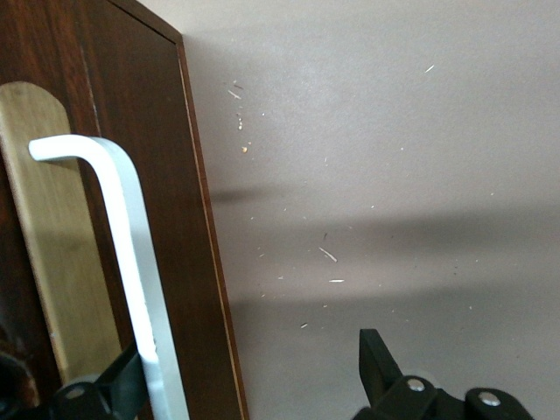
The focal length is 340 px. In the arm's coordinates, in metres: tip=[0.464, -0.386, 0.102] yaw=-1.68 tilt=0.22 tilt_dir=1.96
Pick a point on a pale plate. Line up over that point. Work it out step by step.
Pale plate: pixel (45, 219)
Spot straight below the gripper: (296, 265)
Offset right in the image ~ -0.071 m
Offset up in the image ~ 0.069 m
Image right, in the arm's axes = (cos(yaw), sin(yaw)) = (cos(-1.68), sin(-1.68)) = (-0.109, -0.994)
Image up, in the arm's axes = (-sin(yaw), cos(yaw)) = (0.994, -0.109)
Move = offset right * image right + offset up * image up = -0.071 * (-0.109, -0.994) + 0.069 * (0.994, -0.109) = (0.076, 0.063) m
Target = tip + move = (0.464, -0.386) + (0.076, 0.063) = (0.540, -0.323) m
Distance to move = sqrt(0.076**2 + 0.063**2) = 0.099 m
Already lined up (within 0.02 m)? 0.099 >= 0.02, so no
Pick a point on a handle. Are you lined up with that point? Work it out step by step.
Handle: pixel (132, 262)
Spot straight below the gripper: (296, 265)
Offset right in the image ~ -0.037 m
Offset up in the image ~ 0.052 m
Image right, in the arm's axes = (cos(yaw), sin(yaw)) = (cos(-1.68), sin(-1.68)) = (-0.109, -0.994)
Image up, in the arm's axes = (-sin(yaw), cos(yaw)) = (0.994, -0.109)
Move = offset right * image right + offset up * image up = -0.037 * (-0.109, -0.994) + 0.052 * (0.994, -0.109) = (0.056, 0.031) m
Target = tip + move = (0.464, -0.386) + (0.056, 0.031) = (0.520, -0.355) m
Distance to move = sqrt(0.056**2 + 0.031**2) = 0.064 m
Lined up (within 0.02 m)? 0.064 >= 0.02, so no
